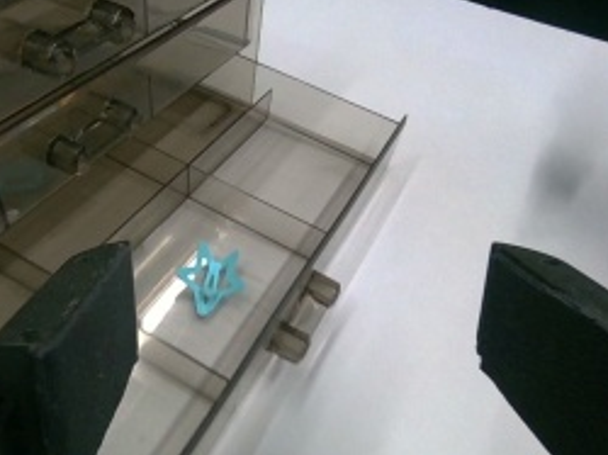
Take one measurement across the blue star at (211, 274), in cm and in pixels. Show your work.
Physical size ≈ 2.3 cm
Opposite edges: (191, 291), (237, 254)
Apparent size = √((237 − 191)² + (291 − 254)²) = 59 px
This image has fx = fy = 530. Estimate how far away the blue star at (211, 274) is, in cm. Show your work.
Distance from the camera = focal length × physical size / apparent size = 530 × 2.3 / 59 = 20.7 cm
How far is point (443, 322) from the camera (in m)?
0.202
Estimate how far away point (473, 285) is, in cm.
21.6
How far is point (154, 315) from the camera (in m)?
0.188
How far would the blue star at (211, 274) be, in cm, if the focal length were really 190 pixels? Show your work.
Distance from the camera = focal length × physical size / apparent size = 190 × 2.3 / 59 = 7.4 cm
